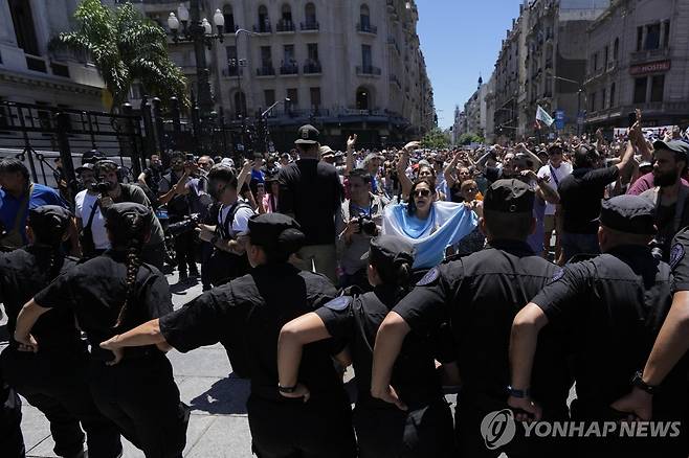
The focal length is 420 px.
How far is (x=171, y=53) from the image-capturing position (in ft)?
136

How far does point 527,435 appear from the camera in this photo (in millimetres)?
1841

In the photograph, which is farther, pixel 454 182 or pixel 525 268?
pixel 454 182

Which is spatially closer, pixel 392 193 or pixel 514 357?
pixel 514 357

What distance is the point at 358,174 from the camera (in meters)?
4.34

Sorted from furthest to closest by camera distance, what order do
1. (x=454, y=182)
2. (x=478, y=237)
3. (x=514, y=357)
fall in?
(x=454, y=182), (x=478, y=237), (x=514, y=357)

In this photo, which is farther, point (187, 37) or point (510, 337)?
point (187, 37)

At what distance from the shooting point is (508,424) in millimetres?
1823

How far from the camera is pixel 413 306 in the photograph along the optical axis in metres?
1.75

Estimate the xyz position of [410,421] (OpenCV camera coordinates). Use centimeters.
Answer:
(29, 84, 183)

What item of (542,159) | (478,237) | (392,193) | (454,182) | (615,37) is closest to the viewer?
(478,237)

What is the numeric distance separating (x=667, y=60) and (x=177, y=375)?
1610 inches

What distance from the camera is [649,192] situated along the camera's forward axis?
3.52m

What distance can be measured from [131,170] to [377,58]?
36.2 m

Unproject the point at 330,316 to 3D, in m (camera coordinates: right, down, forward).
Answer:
(-0.06, 0.38, 1.81)

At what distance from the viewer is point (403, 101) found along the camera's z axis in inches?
2168

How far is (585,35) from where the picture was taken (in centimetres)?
4947

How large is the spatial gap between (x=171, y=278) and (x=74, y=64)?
61.0 ft

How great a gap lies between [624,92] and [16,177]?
4220cm

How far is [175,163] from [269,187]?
2261 mm

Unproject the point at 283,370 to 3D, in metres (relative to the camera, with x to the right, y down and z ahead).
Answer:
(-0.26, 0.60, 1.80)

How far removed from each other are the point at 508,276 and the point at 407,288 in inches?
17.7

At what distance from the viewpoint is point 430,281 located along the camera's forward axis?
1833 millimetres
